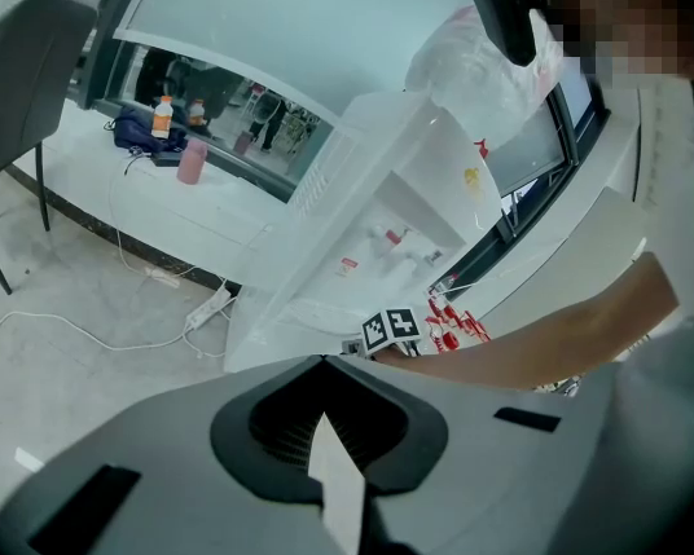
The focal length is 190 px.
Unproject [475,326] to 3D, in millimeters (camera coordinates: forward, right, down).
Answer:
(1009, 725, 285)

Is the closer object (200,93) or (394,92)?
(394,92)

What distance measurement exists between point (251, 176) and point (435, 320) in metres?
0.99

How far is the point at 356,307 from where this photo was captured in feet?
1.52

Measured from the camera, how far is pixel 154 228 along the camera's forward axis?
1.621ft

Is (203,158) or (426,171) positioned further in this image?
(203,158)

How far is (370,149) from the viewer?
0.22m

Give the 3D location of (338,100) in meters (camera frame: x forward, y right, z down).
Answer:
(0.631, -0.019, -0.738)

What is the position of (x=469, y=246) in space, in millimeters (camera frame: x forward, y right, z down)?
(368, 251, -59)

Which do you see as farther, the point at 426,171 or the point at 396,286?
the point at 396,286

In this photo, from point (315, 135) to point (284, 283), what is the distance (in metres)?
0.80

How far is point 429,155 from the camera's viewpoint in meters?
0.21

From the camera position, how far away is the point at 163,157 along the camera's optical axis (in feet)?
1.42

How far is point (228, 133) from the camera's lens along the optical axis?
685mm

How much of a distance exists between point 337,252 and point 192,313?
62.6 cm

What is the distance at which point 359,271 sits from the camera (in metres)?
0.38

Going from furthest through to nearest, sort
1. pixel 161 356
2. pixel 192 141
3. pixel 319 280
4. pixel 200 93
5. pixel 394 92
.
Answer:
pixel 200 93
pixel 161 356
pixel 192 141
pixel 319 280
pixel 394 92

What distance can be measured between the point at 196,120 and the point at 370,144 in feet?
3.33

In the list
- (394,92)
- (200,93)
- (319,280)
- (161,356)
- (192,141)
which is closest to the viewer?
(394,92)

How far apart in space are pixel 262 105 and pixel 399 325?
1.00 m

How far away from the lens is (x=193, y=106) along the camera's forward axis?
0.55m

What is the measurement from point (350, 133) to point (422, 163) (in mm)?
161

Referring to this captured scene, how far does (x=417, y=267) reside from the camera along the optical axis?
1.313 ft
